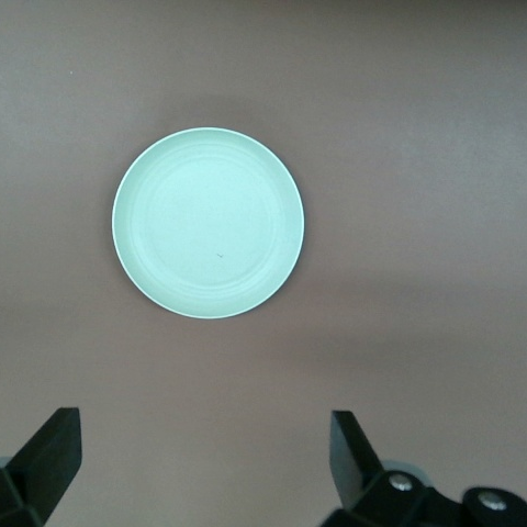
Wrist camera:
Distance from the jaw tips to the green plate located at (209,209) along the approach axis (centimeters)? About 35.6cm.
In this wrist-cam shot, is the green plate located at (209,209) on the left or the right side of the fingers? Left.
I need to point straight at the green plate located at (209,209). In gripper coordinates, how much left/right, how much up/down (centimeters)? 2.0cm to the left, 8.6cm up.
